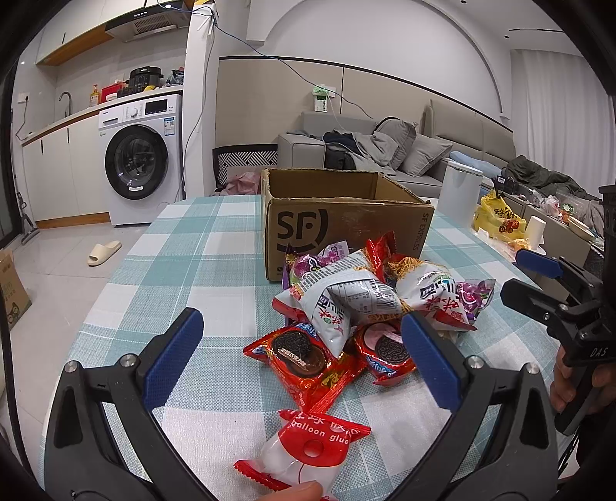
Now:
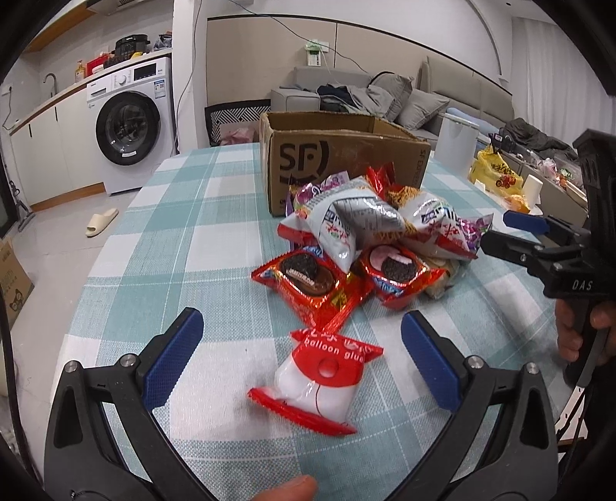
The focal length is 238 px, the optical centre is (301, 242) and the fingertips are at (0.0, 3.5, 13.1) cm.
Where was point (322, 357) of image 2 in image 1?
[307, 438]
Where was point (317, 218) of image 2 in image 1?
[310, 301]
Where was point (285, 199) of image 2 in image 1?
[282, 268]
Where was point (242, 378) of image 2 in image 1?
[230, 447]
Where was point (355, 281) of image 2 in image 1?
[348, 360]
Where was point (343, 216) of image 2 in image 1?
[338, 300]
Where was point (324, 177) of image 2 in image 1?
[323, 246]
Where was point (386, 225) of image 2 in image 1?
[381, 308]
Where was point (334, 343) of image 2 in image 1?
[320, 426]
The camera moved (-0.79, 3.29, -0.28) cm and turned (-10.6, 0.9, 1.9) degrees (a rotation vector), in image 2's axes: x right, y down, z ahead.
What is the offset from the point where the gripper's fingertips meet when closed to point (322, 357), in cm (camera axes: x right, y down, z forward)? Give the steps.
Match in image 1: (307, 438)
Lens distortion: too large to triangulate
Estimated depth: about 15.0 cm
Right of the camera: about 1.4 cm
Down from the camera: about 7.9 cm
Offset = (right, down, depth) - fingertips = (1.4, 7.9, 15.0) - (0.0, 3.5, 13.1) = (1.4, 4.4, 1.9) cm
Is that point where the fingertips would close? no
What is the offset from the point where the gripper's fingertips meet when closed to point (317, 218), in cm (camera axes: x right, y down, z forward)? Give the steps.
Match in image 1: (310, 301)
Lens distortion: small
With the camera's turn undone = (310, 301) rotated by (10.6, -0.9, -1.9) degrees = (307, 256)
Shift in y = 256 - 218 = 38 px
Pixels from centre = 256 - 242 = 14 px
Depth = (focal length * move down - pixels from centre * move ahead) / shift = (238 * 3.29 - 14 * (-0.28)) / 38 = (783.02 - (-3.92)) / 38 = 786.94 / 38 = 20.7 cm
Right of the camera = (x - centre x) * depth / focal length = (317 - 301) * 20.7 / 238 = 1.4 cm
Down from the camera = (y - centre y) * depth / focal length = (218 - 242) * 20.7 / 238 = -2.1 cm
Offset = (right, down, depth) - fingertips = (1.4, -2.1, 20.7) - (0.0, 3.5, 13.1) = (1.4, -5.6, 7.6) cm
Is that point where the fingertips would close? no
